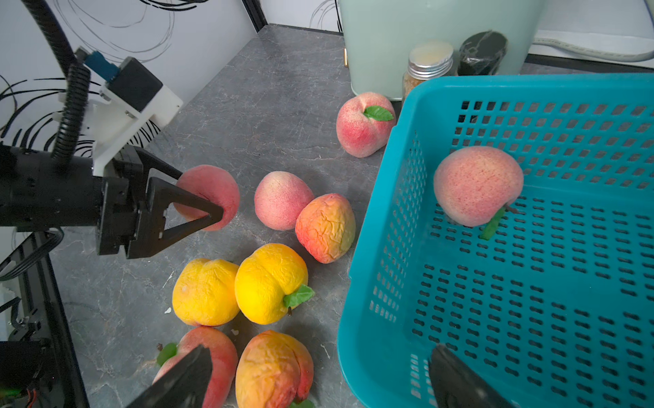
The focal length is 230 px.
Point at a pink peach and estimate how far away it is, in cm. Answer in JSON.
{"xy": [282, 196], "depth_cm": 27.0}
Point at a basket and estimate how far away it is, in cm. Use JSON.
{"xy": [536, 301], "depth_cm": 21.3}
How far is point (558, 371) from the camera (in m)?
0.187
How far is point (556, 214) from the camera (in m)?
0.234
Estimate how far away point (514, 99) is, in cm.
20.3
